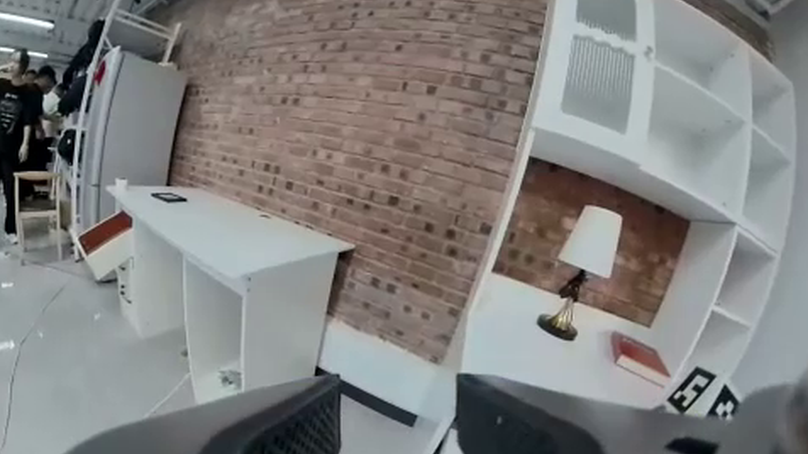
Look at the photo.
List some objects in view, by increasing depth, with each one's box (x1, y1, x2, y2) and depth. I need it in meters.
- white desk: [461, 274, 664, 408]; 0.576 m
- white table lamp: [539, 207, 622, 340]; 0.585 m
- white desk: [107, 186, 352, 403]; 0.611 m

